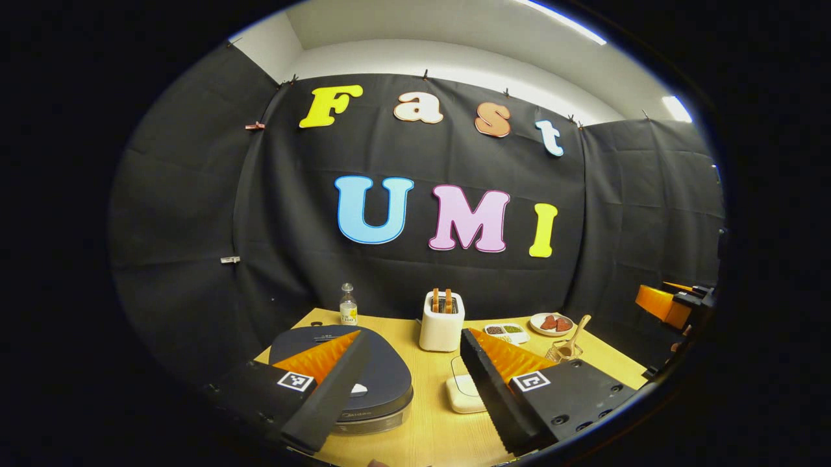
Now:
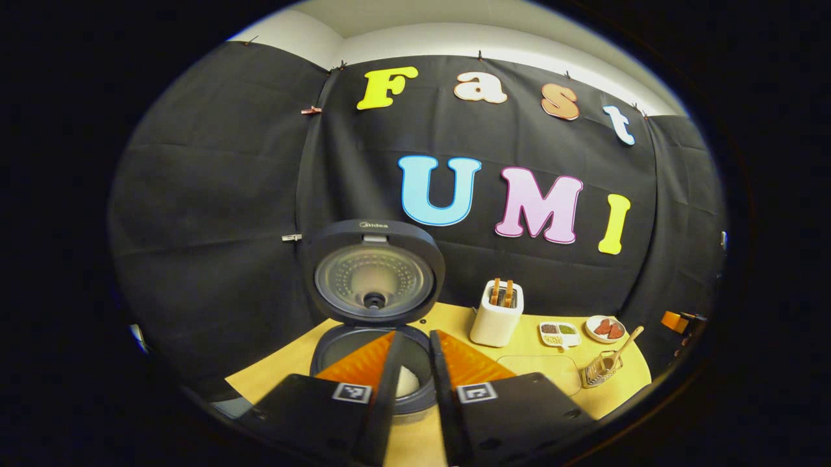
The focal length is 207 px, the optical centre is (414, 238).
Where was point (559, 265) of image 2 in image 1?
[493, 272]
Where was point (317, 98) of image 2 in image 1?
[263, 113]
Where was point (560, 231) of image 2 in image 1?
[490, 241]
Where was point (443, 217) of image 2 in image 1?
[378, 235]
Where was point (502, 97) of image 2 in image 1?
[438, 117]
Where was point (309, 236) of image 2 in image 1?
[247, 258]
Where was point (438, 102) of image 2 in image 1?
[377, 122]
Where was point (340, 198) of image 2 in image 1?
[277, 219]
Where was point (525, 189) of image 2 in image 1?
[455, 204]
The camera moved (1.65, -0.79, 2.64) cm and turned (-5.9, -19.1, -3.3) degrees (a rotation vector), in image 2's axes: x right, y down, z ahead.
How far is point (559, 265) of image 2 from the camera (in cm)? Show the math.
In image 1: (493, 272)
Lens distortion: too large to triangulate
Depth by eye ≈ 67.0 cm
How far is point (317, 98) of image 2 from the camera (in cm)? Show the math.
In image 1: (263, 113)
Lens distortion: too large to triangulate
Depth by eye ≈ 77.8 cm
